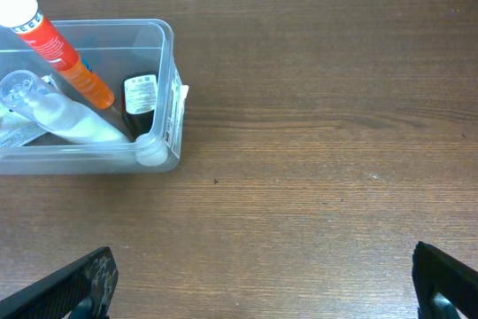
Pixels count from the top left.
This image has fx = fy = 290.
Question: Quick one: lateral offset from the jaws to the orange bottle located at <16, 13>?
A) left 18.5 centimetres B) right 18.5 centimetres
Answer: A

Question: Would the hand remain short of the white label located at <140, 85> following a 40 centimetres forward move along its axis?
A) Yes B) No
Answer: B

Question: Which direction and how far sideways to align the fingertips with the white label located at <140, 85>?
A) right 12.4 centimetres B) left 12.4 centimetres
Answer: B

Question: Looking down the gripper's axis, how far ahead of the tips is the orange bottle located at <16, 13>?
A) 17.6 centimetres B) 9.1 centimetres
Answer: A

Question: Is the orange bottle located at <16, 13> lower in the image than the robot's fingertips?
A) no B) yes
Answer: A

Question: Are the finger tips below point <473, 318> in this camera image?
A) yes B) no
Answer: B

